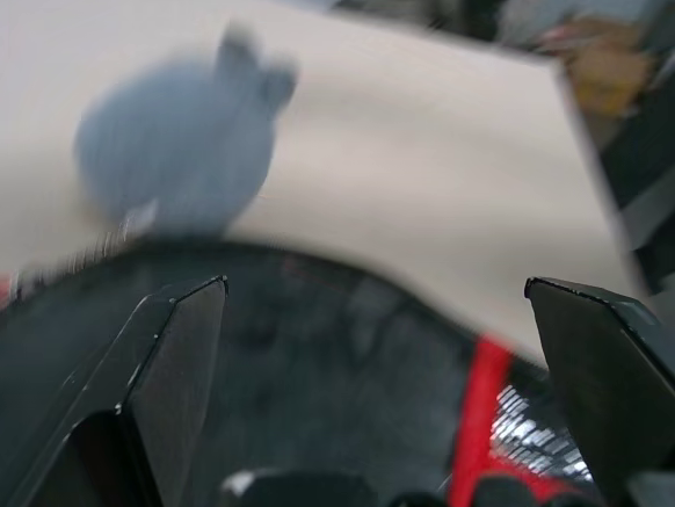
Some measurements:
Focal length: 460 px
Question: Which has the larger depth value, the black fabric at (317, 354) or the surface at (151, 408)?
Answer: the black fabric at (317, 354)

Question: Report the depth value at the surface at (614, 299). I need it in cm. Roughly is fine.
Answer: 8 cm

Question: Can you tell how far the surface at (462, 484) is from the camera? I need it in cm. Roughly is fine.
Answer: 15 cm

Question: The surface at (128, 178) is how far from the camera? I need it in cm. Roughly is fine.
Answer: 22 cm

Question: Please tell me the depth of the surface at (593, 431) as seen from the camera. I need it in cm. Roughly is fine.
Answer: 8 cm

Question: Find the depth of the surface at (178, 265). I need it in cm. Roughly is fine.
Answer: 20 cm

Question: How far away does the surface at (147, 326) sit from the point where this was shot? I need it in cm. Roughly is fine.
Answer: 7 cm

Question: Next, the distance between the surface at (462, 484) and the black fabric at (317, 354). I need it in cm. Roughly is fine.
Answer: 7 cm

